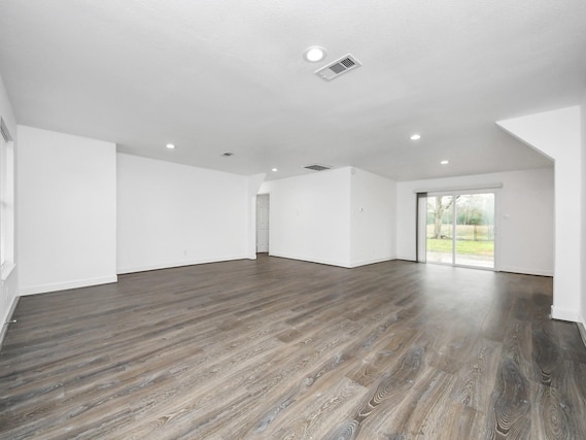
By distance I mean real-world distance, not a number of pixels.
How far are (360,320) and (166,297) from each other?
2.73m

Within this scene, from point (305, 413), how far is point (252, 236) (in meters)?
6.31

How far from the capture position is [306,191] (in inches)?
297

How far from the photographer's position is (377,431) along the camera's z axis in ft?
4.84

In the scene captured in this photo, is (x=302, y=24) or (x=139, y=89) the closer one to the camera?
(x=302, y=24)

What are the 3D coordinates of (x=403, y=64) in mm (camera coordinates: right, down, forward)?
(915, -1306, 2277)

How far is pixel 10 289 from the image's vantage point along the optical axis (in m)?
2.99

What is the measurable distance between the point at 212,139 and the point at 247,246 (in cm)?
401

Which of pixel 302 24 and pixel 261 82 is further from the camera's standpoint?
pixel 261 82

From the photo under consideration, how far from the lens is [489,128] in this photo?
3771mm

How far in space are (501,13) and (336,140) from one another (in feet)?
9.04

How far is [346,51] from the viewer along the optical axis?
2080mm

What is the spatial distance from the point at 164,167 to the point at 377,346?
5.61m

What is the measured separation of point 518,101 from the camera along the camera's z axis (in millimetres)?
2961

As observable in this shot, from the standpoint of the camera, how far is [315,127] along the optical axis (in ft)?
12.4

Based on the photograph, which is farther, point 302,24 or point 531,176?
point 531,176

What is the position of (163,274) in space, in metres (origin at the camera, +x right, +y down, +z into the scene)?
(-2.68, 1.12, 5.31)

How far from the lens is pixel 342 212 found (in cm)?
666

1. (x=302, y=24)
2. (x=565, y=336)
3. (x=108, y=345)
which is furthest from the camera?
(x=565, y=336)

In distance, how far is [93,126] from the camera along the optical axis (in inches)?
144

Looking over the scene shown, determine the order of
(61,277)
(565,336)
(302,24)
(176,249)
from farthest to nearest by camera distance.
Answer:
1. (176,249)
2. (61,277)
3. (565,336)
4. (302,24)

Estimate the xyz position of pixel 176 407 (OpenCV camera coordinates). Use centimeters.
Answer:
(-71, 114, 158)

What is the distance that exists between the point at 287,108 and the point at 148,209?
13.8ft
